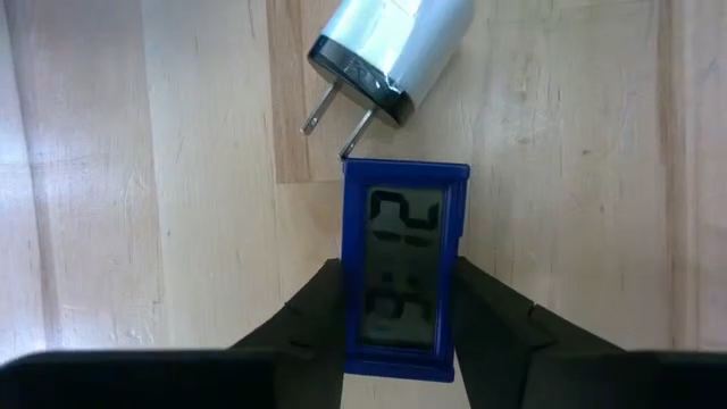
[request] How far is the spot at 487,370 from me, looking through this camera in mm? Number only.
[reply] 74
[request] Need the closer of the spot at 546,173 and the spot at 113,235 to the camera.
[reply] spot at 546,173
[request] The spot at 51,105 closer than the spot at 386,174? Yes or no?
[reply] no
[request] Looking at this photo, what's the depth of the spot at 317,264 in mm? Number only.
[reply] 116
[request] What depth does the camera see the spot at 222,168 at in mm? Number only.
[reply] 118
